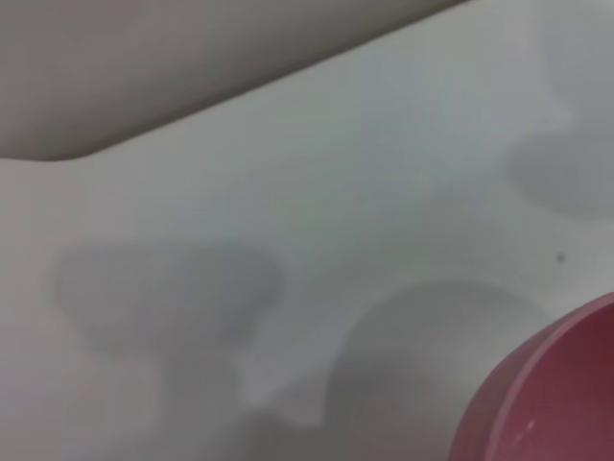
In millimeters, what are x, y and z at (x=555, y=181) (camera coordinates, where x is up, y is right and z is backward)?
(30, 147, -341)

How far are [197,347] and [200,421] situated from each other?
0.033m

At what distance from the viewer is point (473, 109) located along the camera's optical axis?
356mm

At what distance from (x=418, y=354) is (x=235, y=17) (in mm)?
209

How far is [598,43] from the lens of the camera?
393 mm

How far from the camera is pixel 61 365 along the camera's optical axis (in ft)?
0.866

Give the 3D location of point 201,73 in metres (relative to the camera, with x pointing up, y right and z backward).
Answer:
(0.097, -0.060, -0.357)

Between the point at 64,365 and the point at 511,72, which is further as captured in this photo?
the point at 511,72

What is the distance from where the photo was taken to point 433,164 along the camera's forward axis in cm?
33.4

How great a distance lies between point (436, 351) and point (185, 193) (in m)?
0.151

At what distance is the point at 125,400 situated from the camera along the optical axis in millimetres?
260

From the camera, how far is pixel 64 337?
0.269m

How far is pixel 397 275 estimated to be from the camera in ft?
0.987

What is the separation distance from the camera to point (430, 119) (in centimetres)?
34.9

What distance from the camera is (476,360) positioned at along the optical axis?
286 mm

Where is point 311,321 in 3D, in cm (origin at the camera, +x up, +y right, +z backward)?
(-4.3, 0.5, -28.5)

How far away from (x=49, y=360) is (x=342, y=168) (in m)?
0.176

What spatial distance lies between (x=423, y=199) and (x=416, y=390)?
10.5 cm

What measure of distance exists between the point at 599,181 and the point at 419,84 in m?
0.119

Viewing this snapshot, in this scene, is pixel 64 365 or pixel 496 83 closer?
pixel 64 365

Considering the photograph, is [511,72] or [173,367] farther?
[511,72]
